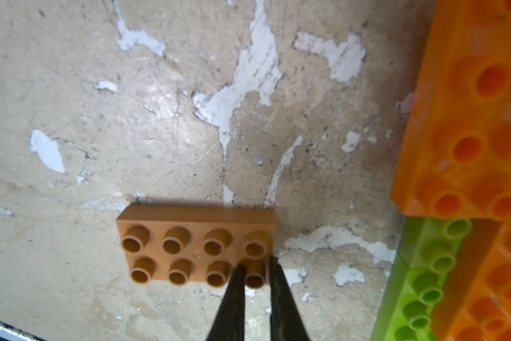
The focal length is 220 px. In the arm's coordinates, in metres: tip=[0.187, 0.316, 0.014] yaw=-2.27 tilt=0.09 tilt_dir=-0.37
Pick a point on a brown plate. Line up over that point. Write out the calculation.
Brown plate: at (195, 245)
Going straight down, the gripper lands at: (256, 278)
Error right in the image ≈ -0.025 m
Error up in the image ≈ 0.016 m
Image right, in the arm's axes = (cos(yaw), sin(yaw)) = (cos(-2.27), sin(-2.27)) = (-0.644, -0.765)
Image up, in the arm's axes = (-sin(yaw), cos(yaw)) = (0.765, -0.644)
Move = error right * image right + error up * image up = -0.025 * (-0.644, -0.765) + 0.016 * (0.765, -0.644) = (0.028, 0.009) m
Goal = tip + move = (0.187, 0.316) + (0.028, 0.009) = (0.215, 0.325) m
Length of the move = sqrt(0.028^2 + 0.009^2) = 0.029 m
Lined up before moving (within 0.02 m)? 0.029 >= 0.02, so no
